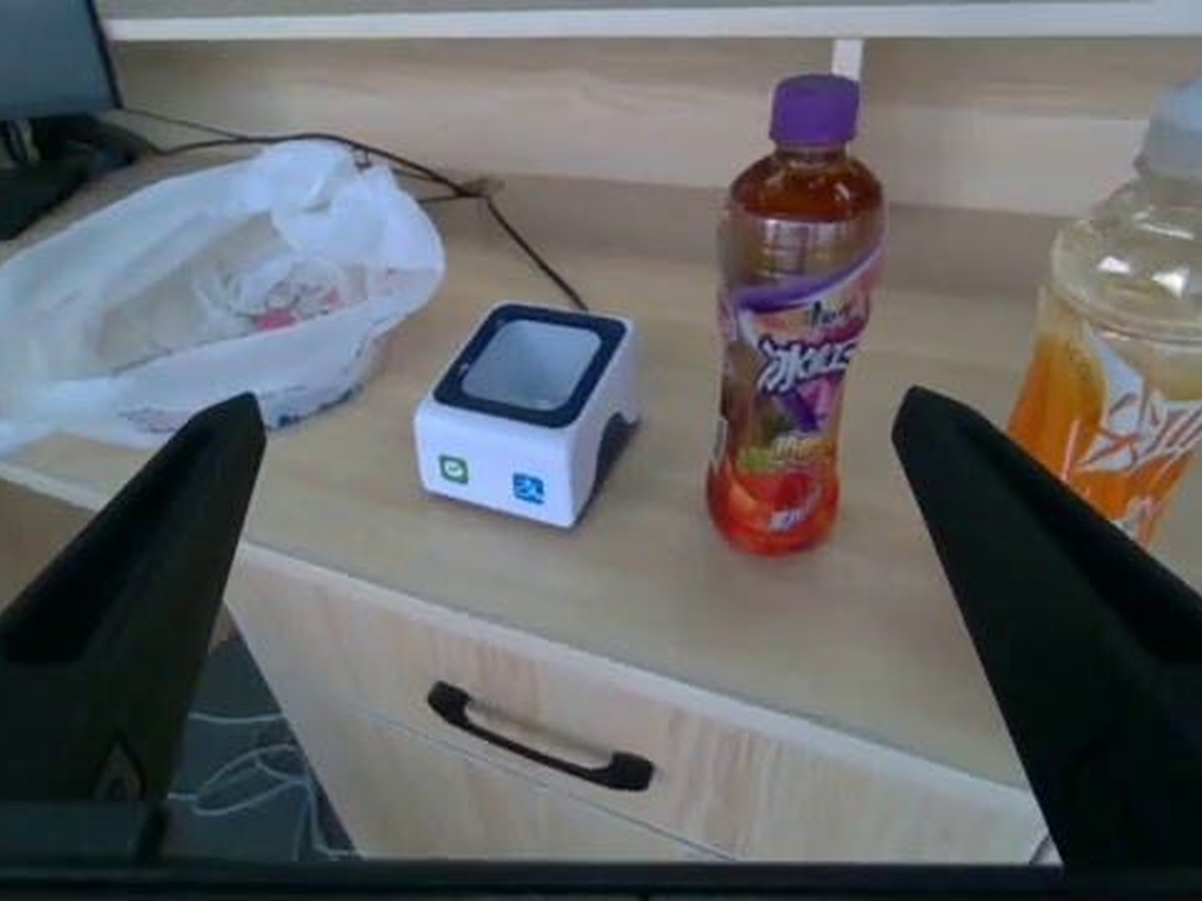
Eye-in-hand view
[request] Would the bottle be narrow enough for fingers opened to 100 mm? True or false?
[reply] True.
[request] hey, in this photo is the bag @ (x=231, y=286) on the left or right side of the bottle?
[reply] Left.
[request] If the bottle stays put, does the bag @ (x=231, y=286) need a nudge closer to the camera or farther from the camera to meet it?
[reply] Closer.
